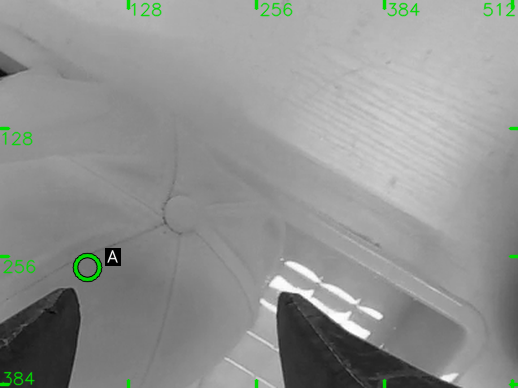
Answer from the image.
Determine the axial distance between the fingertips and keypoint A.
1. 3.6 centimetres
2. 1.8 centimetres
1

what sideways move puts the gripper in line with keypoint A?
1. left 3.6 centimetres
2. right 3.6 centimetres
1

